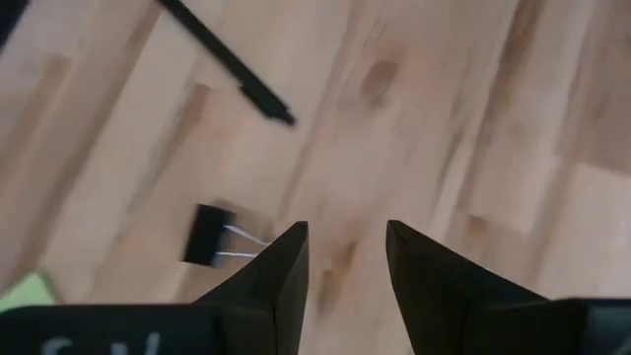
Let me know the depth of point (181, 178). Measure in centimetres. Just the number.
19.3
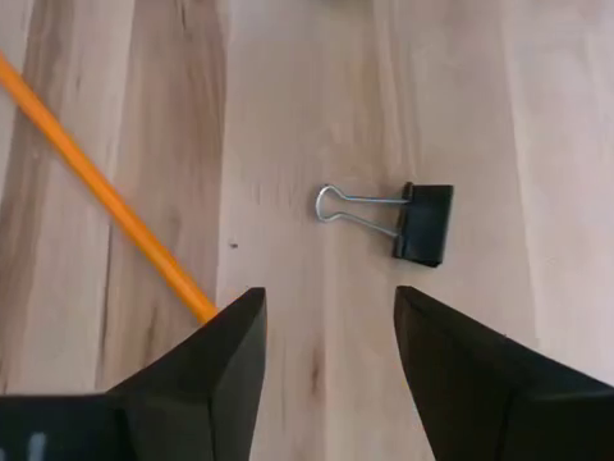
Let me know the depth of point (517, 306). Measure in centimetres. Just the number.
17.6
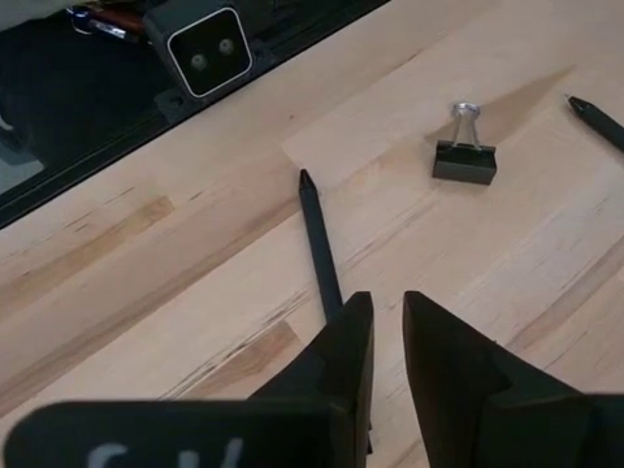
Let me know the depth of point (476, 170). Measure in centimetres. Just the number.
22.1
